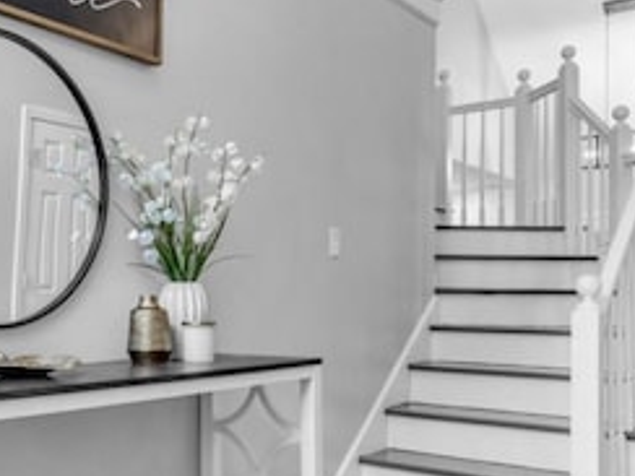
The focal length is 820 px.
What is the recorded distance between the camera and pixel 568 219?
181 inches

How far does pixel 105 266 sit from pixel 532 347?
2281 millimetres

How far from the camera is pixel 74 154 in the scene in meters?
2.15

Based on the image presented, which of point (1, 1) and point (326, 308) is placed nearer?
point (1, 1)

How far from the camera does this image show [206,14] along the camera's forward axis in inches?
107

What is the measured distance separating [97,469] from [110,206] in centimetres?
75

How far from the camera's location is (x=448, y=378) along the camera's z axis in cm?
380

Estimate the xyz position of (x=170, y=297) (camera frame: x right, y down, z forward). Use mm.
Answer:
(-424, 171, 2294)

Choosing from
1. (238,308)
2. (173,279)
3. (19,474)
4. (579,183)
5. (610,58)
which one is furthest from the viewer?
(610,58)

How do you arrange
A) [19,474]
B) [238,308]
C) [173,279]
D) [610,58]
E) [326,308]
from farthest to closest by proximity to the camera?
[610,58], [326,308], [238,308], [173,279], [19,474]

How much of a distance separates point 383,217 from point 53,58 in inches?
76.5

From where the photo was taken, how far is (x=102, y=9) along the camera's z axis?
2270 millimetres

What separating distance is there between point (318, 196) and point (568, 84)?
2068mm

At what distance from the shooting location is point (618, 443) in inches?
124

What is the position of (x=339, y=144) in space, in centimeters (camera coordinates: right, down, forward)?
(7, -37, 343)

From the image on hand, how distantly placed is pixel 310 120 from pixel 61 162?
1317mm

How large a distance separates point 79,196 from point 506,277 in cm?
271

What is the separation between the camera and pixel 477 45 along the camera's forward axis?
26.0ft

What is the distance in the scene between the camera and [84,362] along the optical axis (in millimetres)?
2142

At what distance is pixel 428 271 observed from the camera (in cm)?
418

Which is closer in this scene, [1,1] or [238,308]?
[1,1]

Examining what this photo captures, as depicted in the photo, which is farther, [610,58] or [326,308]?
[610,58]

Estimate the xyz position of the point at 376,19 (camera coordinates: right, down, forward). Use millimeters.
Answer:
(222, -932, 3754)
